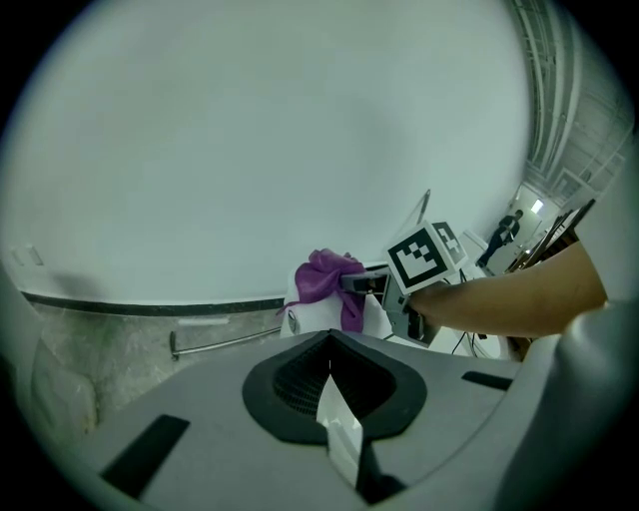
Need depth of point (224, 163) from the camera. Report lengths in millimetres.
Roughly 281mm.
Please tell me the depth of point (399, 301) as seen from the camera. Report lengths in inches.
Somewhere near 6.8in.
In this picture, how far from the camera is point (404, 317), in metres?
Looks like 0.181m.
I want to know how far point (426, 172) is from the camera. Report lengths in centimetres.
Around 53.1cm.
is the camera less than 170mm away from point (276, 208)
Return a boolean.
False
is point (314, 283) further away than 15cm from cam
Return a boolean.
True
